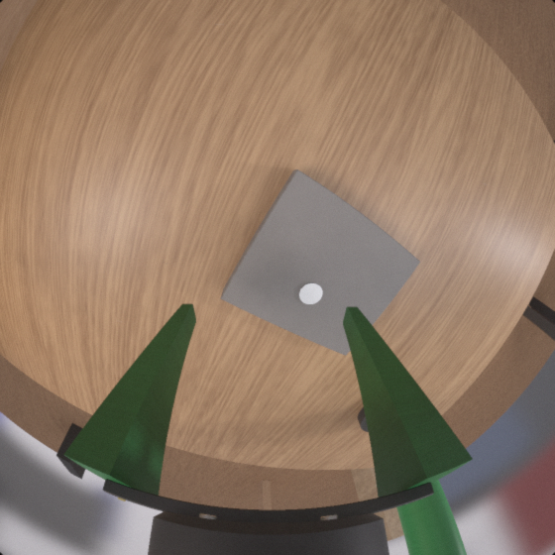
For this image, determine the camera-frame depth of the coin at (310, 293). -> Approximately 20.4 cm.
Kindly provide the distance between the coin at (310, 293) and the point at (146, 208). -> Approximately 16.3 cm.
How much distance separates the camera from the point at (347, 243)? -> Approximately 19.0 cm.
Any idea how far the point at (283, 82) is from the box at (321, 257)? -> Approximately 15.0 cm.
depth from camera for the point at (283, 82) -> Approximately 15.2 cm.
